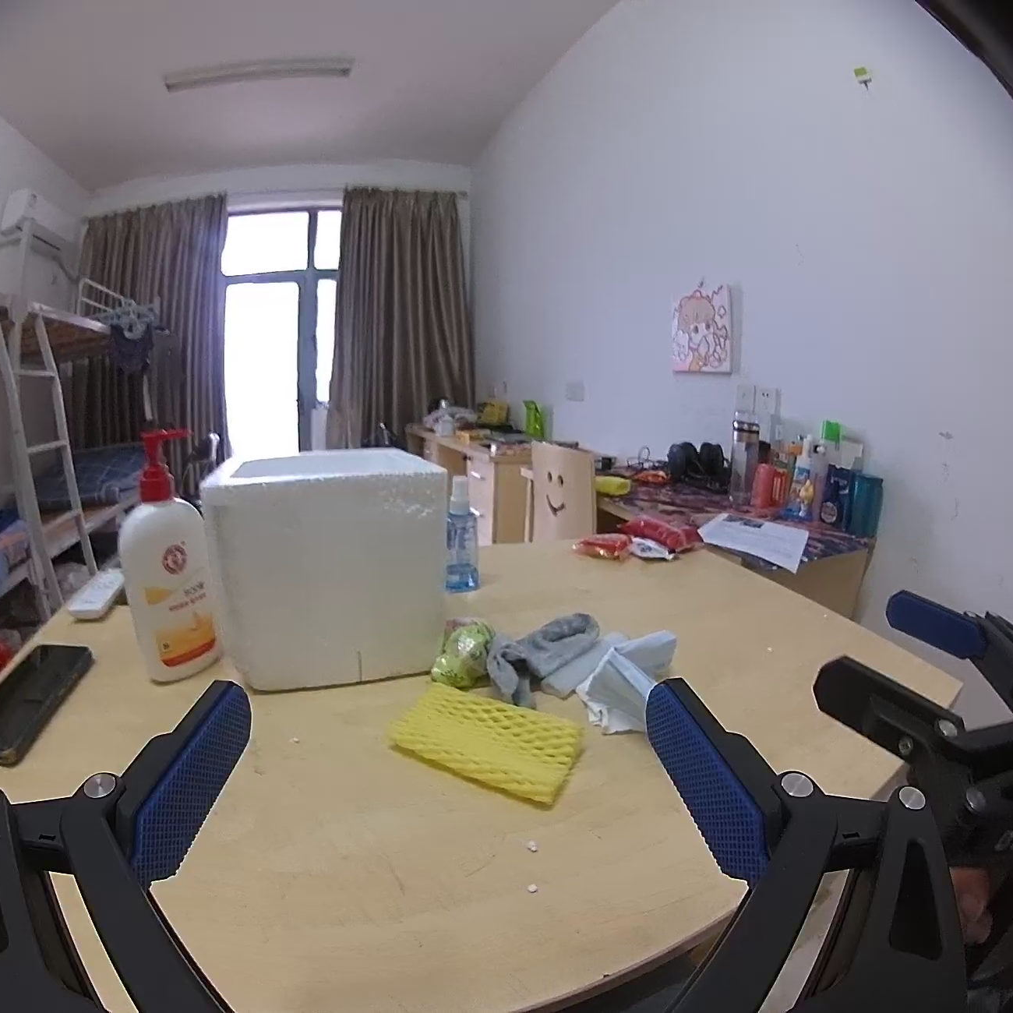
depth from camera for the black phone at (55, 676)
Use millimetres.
291
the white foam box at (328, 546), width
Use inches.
6.6
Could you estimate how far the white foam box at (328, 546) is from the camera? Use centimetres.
31.8
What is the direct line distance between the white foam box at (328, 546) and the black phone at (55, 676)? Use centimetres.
27.2
